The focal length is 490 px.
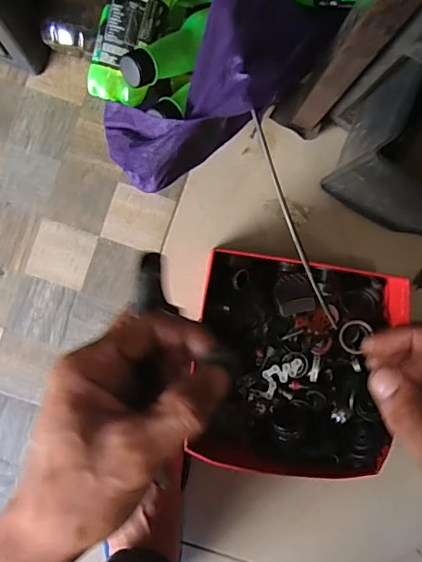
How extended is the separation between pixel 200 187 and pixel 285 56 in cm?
19.1

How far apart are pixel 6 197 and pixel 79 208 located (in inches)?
3.14

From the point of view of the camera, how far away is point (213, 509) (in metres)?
0.568

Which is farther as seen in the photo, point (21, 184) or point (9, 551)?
point (21, 184)

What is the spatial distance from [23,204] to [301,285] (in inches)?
12.43

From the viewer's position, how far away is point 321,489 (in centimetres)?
57.0

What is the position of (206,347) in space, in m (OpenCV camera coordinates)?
(-0.002, 0.034, 0.255)

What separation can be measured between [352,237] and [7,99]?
41.4 cm

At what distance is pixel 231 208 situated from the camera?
54.8cm

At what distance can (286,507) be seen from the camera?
570mm

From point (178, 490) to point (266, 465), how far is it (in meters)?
0.092

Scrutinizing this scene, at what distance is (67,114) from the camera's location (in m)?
0.542

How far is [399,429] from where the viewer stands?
0.814 ft

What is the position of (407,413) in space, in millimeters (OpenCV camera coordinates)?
(99, 66, 245)

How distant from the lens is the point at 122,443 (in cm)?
22.3

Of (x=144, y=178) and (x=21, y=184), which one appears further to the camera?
(x=21, y=184)

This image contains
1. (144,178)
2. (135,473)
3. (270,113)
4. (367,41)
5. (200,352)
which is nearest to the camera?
(135,473)

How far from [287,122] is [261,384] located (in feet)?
0.955

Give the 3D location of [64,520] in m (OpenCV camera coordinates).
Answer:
(-0.065, 0.107, 0.224)

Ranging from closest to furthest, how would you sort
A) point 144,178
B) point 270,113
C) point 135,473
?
point 135,473, point 144,178, point 270,113

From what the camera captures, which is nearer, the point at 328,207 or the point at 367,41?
the point at 367,41

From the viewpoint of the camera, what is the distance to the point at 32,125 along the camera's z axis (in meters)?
0.542

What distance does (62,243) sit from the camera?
21.51 inches
